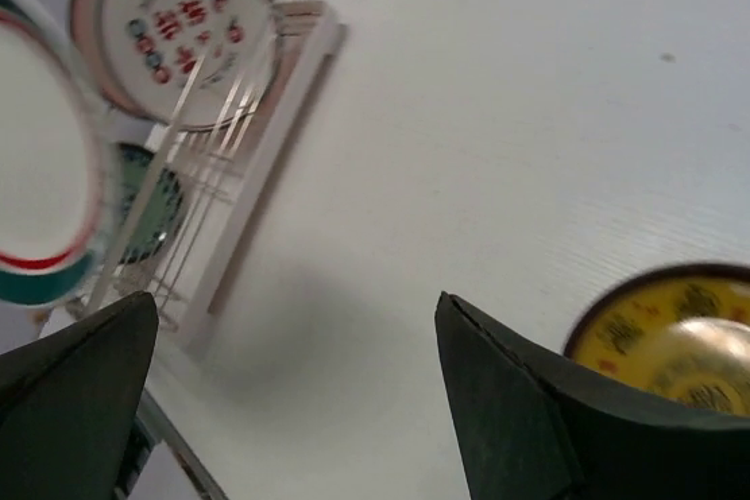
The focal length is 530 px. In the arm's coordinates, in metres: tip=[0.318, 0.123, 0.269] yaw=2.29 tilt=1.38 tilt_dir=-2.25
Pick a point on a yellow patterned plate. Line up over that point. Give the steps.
Yellow patterned plate: pixel (667, 333)
Spot straight below the gripper: (583, 400)
Error right in the image: about 0.054 m
Error up in the image: about 0.033 m
Image right, in the arm's axes = (cos(yaw), sin(yaw)) = (cos(2.29), sin(2.29)) = (-0.659, 0.752)
Image up, in the arm's axes = (-sin(yaw), cos(yaw)) = (-0.752, -0.659)
Move = error right * image right + error up * image up = 0.054 * (-0.659, 0.752) + 0.033 * (-0.752, -0.659) = (-0.060, 0.019) m
New position = tip + move = (0.318, 0.123) + (-0.060, 0.019) = (0.258, 0.142) m
Length of the move = sqrt((-0.060)^2 + 0.019^2) = 0.063 m
Lined up before moving (within 0.02 m)? 0.063 >= 0.02, so no
